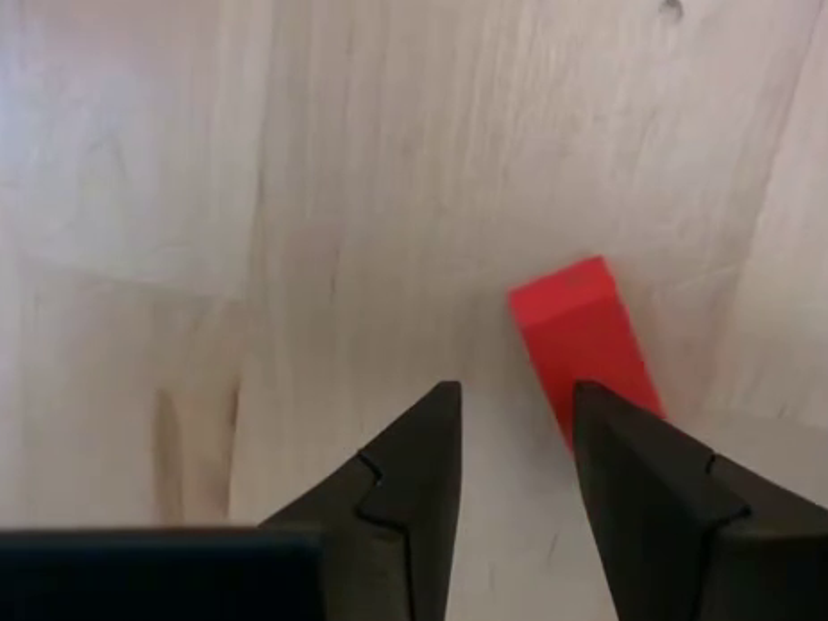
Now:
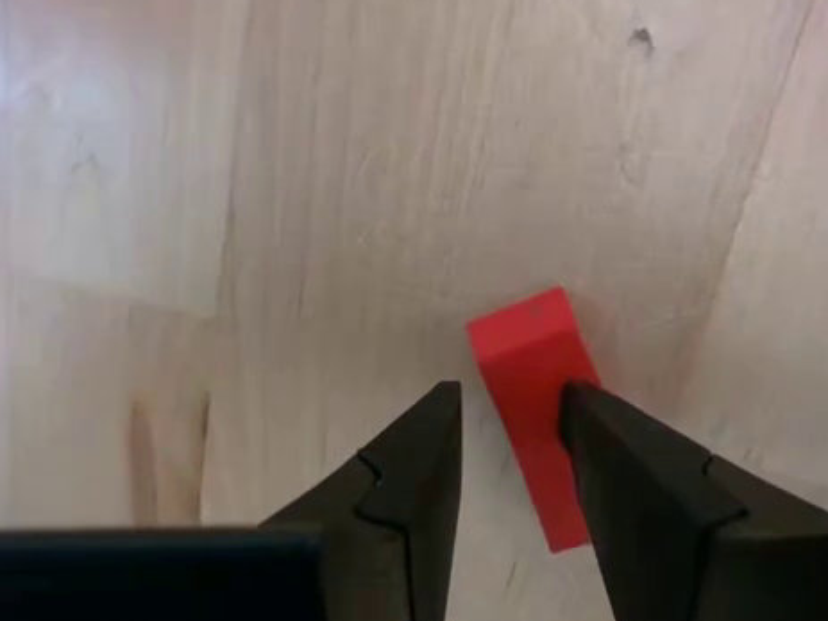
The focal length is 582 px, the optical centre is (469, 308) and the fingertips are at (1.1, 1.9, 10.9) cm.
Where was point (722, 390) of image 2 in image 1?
[755, 350]
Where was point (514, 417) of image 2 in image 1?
[554, 386]
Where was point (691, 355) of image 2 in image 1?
[723, 315]
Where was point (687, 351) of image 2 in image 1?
[720, 312]
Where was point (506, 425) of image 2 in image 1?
[547, 393]
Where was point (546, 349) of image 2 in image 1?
[585, 317]
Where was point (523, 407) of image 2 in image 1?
[563, 375]
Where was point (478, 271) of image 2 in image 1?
[516, 239]
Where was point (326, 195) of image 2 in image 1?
[359, 171]
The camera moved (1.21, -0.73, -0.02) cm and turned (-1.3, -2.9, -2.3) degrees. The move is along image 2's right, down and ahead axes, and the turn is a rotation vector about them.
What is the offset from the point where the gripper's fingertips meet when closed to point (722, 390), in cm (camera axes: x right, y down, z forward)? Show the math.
Same point in image 1: (755, 350)
Lens distortion: small
With the camera's turn undone = (755, 350) rotated by (1.3, 2.9, 2.3) degrees = (790, 350)
Parallax in x = 790 - 722 = 68 px
Pixels from centre = 790 - 469 = 321 px
Depth = (focal length * move right - pixels from centre * move ahead) / parallax = (582 * 1.21 - 321 * (-0.02)) / 68 = (704.22 - (-6.42)) / 68 = 710.64 / 68 = 10.5 cm
Right of the camera = (x - centre x) * depth / focal length = (722 - 469) * 10.5 / 582 = 4.6 cm
Down from the camera = (y - centre y) * depth / focal length = (390 - 308) * 10.5 / 582 = 1.5 cm
Offset = (right, down, depth) - fingertips = (4.6, 1.5, 10.5) - (1.1, 1.9, 10.9) = (3.5, -0.4, -0.4) cm
Between the fingers? maybe
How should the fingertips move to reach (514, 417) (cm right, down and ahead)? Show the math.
Same point in image 1: (554, 386)
Lens distortion: small
With the camera's turn undone = (554, 386) rotated by (1.3, 2.9, 2.3) degrees = (581, 377)
Parallax in x = 581 - 514 = 67 px
Pixels from centre = 581 - 469 = 112 px
Depth = (focal length * move right - pixels from centre * move ahead) / parallax = (582 * 1.21 - 112 * (-0.02)) / 67 = (704.22 - (-2.24)) / 67 = 706.46 / 67 = 10.5 cm
Right of the camera = (x - centre x) * depth / focal length = (514 - 469) * 10.5 / 582 = 0.8 cm
Down from the camera = (y - centre y) * depth / focal length = (417 - 308) * 10.5 / 582 = 2.0 cm
Offset = (right, down, depth) - fingertips = (0.8, 2.0, 10.5) - (1.1, 1.9, 10.9) = (-0.3, 0.1, -0.4) cm
Between the fingers? yes
